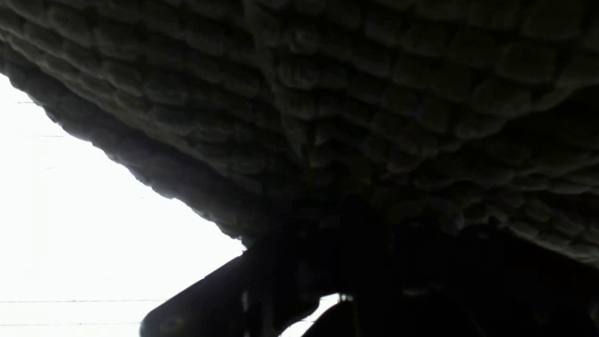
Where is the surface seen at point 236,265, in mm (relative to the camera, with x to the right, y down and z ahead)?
(-17, 26, 104)

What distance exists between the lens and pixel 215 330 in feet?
0.283

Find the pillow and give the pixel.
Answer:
[171,80]

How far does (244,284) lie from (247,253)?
1.2cm

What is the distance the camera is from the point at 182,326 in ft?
0.271

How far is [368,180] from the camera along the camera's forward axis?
122 millimetres

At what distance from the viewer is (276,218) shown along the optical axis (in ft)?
0.433

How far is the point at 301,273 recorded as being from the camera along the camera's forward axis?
12.0cm

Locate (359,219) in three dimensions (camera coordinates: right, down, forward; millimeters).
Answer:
(19, 16, 127)

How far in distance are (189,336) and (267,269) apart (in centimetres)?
2.7

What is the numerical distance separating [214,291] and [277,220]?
0.139 ft

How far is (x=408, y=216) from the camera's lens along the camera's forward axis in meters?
0.125

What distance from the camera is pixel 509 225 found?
0.128 m

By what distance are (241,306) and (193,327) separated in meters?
0.013

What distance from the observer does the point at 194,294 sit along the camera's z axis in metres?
0.093
